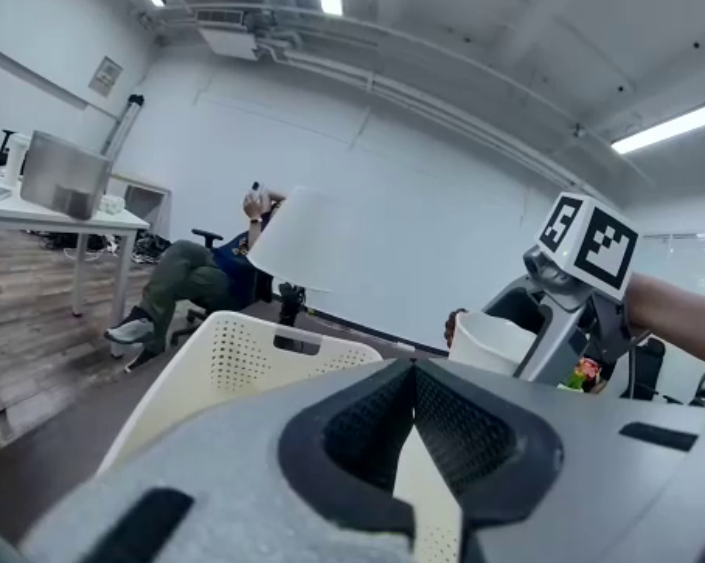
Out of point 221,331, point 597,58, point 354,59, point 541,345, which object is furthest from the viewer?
point 354,59

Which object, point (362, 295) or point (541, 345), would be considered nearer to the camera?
point (541, 345)

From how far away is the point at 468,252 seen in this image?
2.617 meters

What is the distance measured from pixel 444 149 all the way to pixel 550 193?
1.711 meters

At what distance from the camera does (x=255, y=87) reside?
2.574 meters

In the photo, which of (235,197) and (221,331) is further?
(235,197)

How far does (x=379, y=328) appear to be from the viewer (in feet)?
9.398

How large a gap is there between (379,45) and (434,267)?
2.834 meters

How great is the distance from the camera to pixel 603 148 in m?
1.637

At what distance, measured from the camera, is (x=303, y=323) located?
2.450 feet

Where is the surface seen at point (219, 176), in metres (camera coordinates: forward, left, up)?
(2.762, 1.774, 1.282)

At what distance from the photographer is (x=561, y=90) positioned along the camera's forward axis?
4.927ft

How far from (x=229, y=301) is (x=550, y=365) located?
1.593 m

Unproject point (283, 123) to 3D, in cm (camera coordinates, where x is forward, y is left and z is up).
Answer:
(261.1, 97.6, 196.3)

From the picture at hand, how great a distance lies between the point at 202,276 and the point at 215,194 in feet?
6.846

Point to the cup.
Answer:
(486,343)

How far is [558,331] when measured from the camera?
0.444 ft

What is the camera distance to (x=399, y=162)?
2556mm
